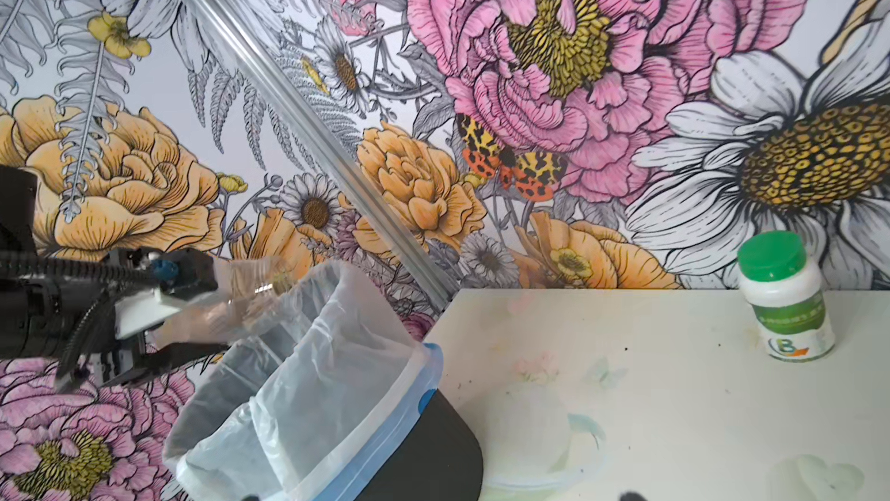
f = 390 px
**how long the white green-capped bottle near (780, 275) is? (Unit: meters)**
About 0.108 m, I think.

